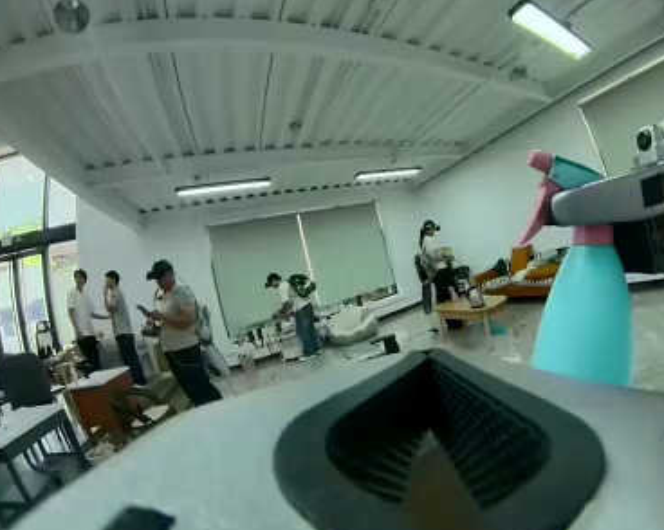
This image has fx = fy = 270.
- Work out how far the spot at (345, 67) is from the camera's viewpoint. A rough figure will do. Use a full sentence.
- In camera coordinates, the spot at (345, 67) has a depth of 210 centimeters.
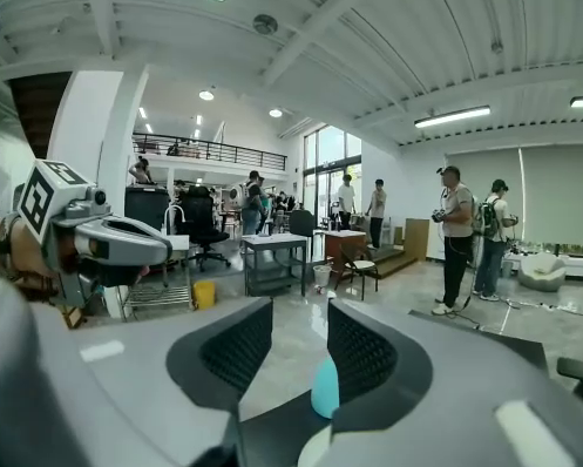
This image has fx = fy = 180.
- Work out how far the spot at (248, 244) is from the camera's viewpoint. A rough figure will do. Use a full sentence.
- In camera coordinates, the spot at (248, 244) has a depth of 203 centimeters.
